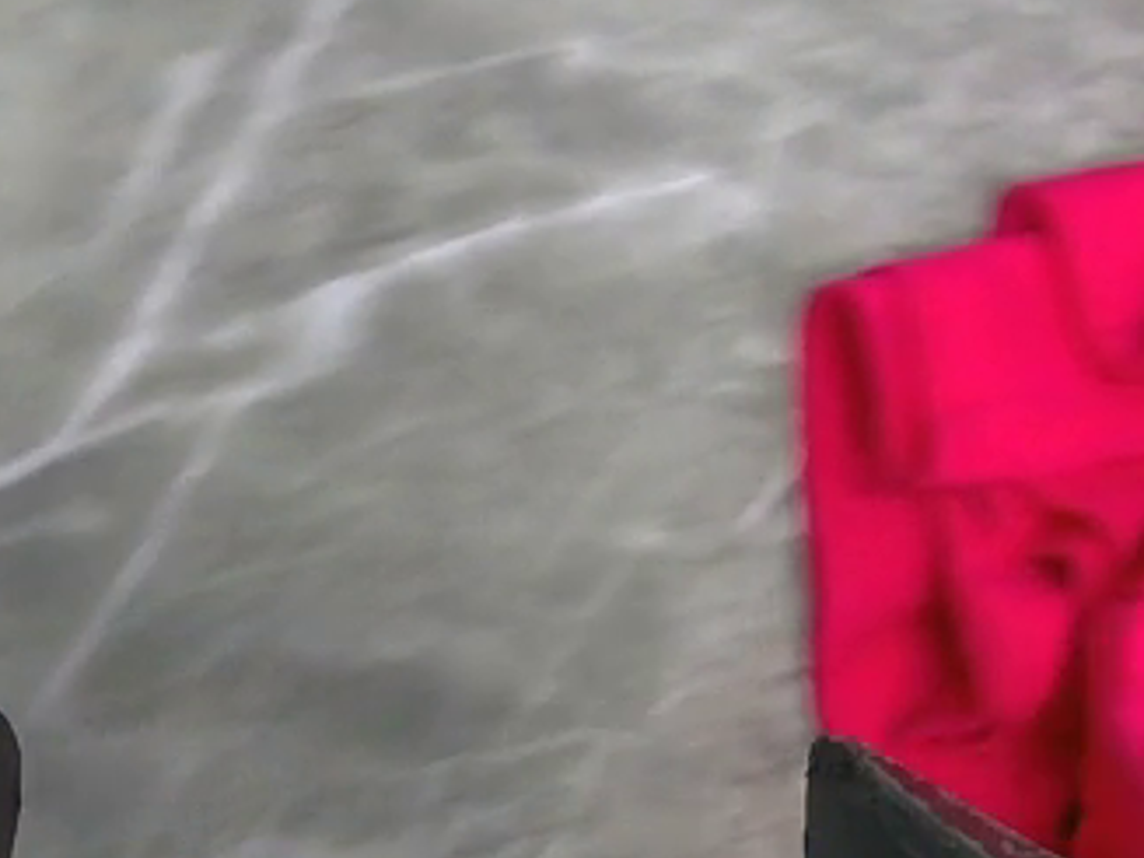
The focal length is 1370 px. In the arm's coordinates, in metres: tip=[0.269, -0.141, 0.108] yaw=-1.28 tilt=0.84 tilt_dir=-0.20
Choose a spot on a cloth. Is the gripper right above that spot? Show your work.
Cloth: at (1089, 429)
Where the gripper would land: (161, 616)
Gap right in the image ~ 0.183 m
Gap up in the image ~ 0.033 m
Image right, in the arm's axes = (cos(yaw), sin(yaw)) = (cos(-1.28), sin(-1.28)) = (0.287, -0.958)
Image up, in the arm's axes = (-sin(yaw), cos(yaw)) = (0.958, 0.287)
Move = gap right * image right + gap up * image up = 0.183 * (0.287, -0.958) + 0.033 * (0.958, 0.287) = (0.084, -0.166) m
Goal = tip + move = (0.269, -0.141) + (0.084, -0.166) = (0.353, -0.307) m
Distance to move = sqrt(0.084**2 + (-0.166)**2) = 0.186 m
Lined up (within 0.02 m)? 0.186 >= 0.02, so no
